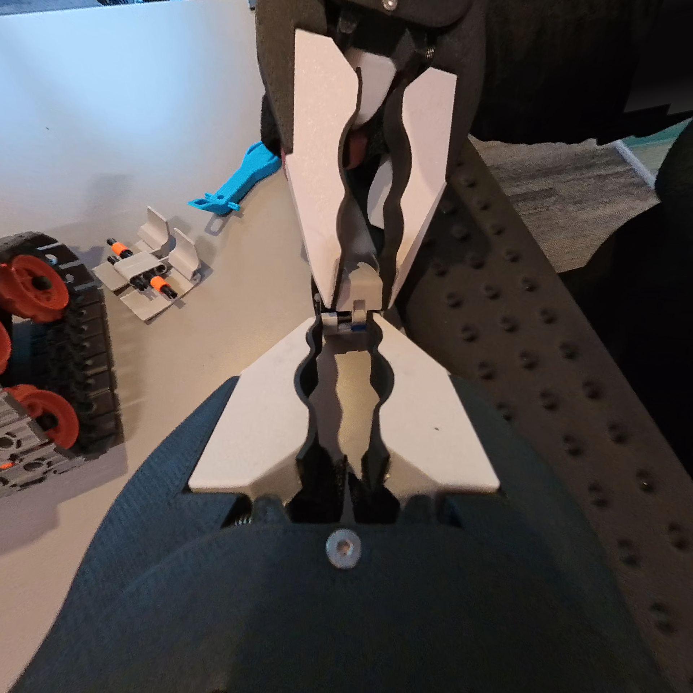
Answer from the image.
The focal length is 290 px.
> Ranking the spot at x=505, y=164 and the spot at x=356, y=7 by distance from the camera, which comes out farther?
It's the spot at x=505, y=164.
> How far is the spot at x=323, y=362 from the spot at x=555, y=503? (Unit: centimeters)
Around 12.5 cm, point to point.
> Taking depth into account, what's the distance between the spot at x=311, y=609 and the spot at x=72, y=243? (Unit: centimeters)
Estimated: 26.2 cm.
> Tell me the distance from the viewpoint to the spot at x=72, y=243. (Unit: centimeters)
About 19.8 cm from the camera.
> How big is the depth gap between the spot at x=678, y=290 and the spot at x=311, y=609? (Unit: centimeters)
11.7 cm.
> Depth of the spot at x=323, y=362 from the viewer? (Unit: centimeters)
Estimated at 16.9 cm.
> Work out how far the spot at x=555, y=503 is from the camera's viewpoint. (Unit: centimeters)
Roughly 5.9 cm.
